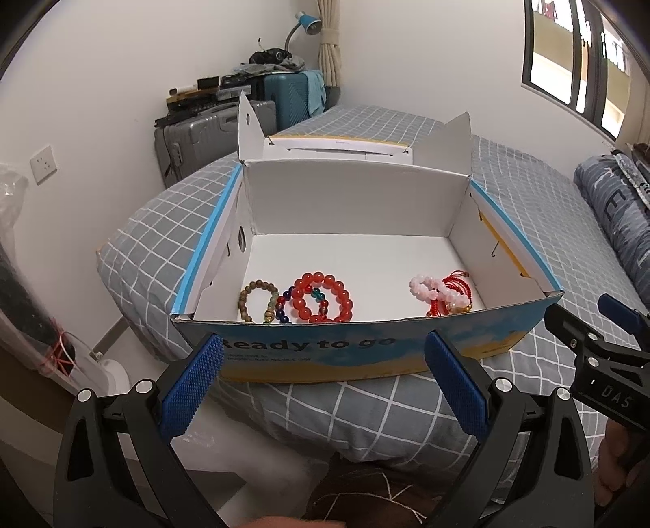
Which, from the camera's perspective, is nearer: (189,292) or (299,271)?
(189,292)

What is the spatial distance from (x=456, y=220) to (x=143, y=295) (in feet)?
1.67

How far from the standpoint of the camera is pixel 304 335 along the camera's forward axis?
14.7cm

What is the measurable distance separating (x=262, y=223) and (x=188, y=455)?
31.23 inches

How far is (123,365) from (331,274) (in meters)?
0.97

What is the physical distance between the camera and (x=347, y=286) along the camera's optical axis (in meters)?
0.31

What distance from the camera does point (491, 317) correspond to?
0.16 m

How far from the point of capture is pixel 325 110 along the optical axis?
4.000 ft

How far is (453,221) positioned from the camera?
14.65 inches

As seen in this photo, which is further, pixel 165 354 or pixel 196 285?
pixel 165 354

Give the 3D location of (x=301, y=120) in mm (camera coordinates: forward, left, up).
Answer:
(1024, 99, 687)

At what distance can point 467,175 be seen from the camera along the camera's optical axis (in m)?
0.32

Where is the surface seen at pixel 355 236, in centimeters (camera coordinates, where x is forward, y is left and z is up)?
(38.3, -5.1, 4.7)

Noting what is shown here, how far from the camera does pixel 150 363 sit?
28.94 inches

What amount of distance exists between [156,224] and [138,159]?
21.63 inches

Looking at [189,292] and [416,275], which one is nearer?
[189,292]

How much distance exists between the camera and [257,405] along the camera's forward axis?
0.784ft

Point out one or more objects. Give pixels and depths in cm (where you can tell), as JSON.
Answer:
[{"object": "box", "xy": [365, 353], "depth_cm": 17.4}, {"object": "red bead bracelet", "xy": [322, 298]}, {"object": "blue desk lamp", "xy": [308, 22]}, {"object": "dark multicoloured bead bracelet", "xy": [284, 308]}, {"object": "red cord bracelet", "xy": [456, 284]}]
